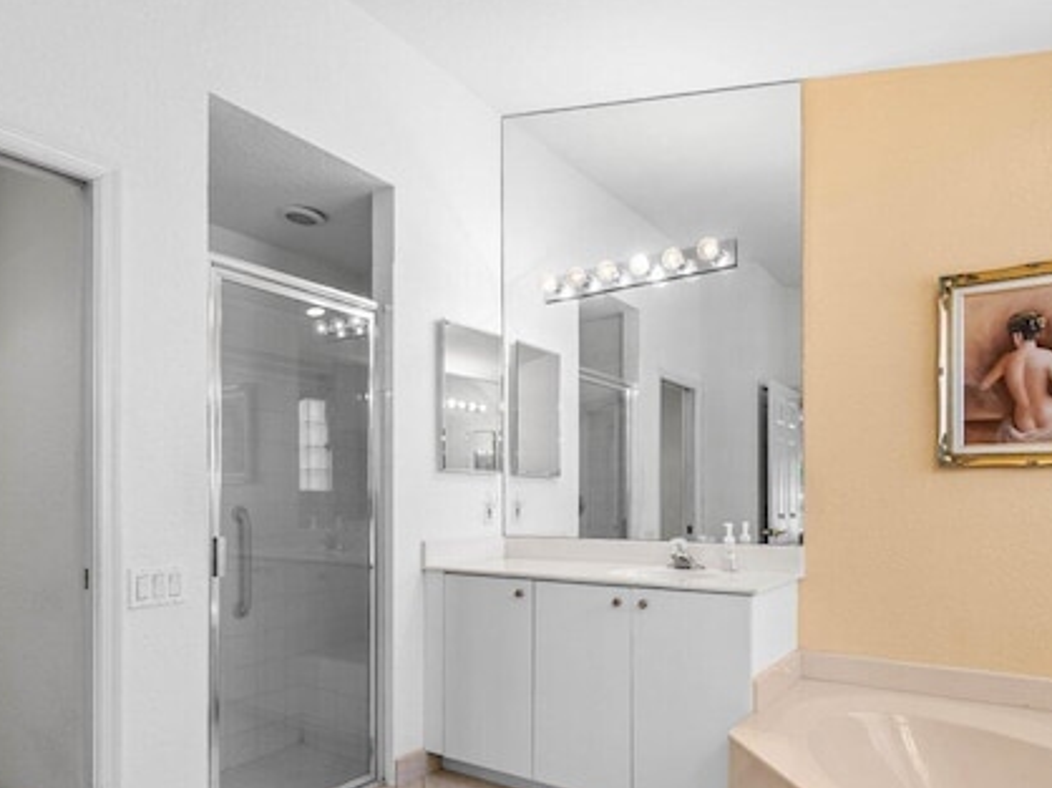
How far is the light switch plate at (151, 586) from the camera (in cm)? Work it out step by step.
Endpoints: (125, 590), (184, 586)
Real size ~ 16.2 cm
Size in the image = sqrt((184 - 125)**2 + (590 - 586)**2) = 59 px
Focal length ~ 720 px
Depth = focal length * real size / size in the image = 720 * 16.2 / 59 = 197.7 cm
